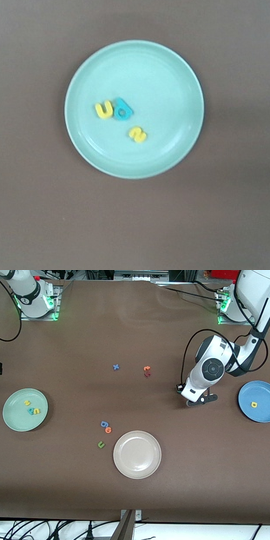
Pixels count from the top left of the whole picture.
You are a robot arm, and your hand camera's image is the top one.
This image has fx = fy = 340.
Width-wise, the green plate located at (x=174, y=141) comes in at 19.9cm.
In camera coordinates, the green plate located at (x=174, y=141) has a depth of 50.8cm.
